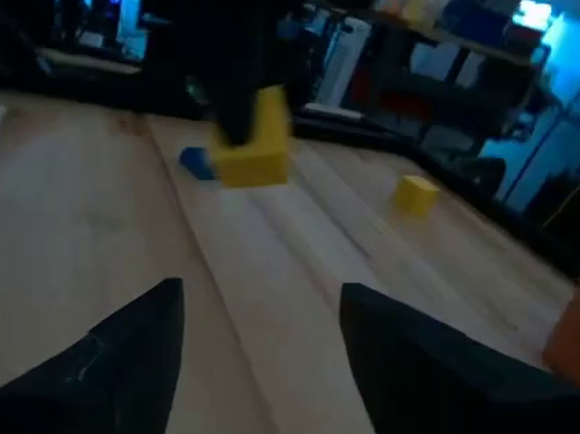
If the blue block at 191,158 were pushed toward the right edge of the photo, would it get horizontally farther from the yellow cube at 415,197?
No
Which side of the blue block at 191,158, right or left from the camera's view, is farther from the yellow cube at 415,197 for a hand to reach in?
Left
